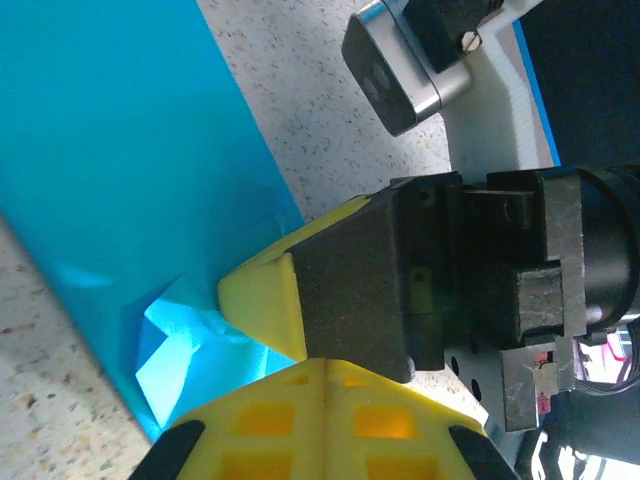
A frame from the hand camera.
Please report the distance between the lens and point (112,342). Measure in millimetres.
116 millimetres.
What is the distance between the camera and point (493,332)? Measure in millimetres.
106 millimetres.
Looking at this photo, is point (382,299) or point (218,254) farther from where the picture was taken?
Point (218,254).
